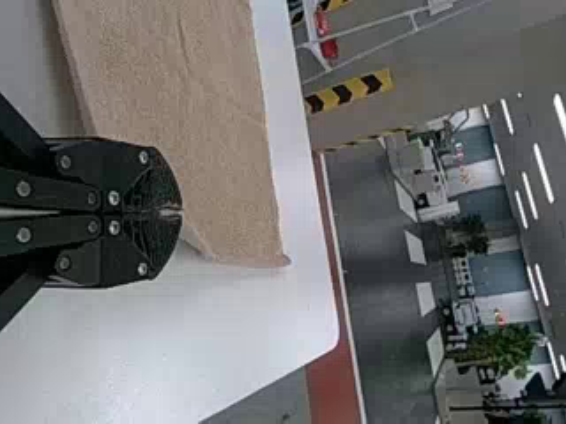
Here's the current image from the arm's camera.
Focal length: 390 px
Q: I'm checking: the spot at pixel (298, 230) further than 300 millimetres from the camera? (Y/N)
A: Y.
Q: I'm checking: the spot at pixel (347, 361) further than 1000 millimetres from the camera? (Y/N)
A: Y.
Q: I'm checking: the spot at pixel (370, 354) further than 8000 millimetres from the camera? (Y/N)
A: N.
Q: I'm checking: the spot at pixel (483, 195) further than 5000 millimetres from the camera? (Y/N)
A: Y.
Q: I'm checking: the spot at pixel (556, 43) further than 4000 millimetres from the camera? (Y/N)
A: N.
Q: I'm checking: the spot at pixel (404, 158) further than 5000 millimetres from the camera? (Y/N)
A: Y.
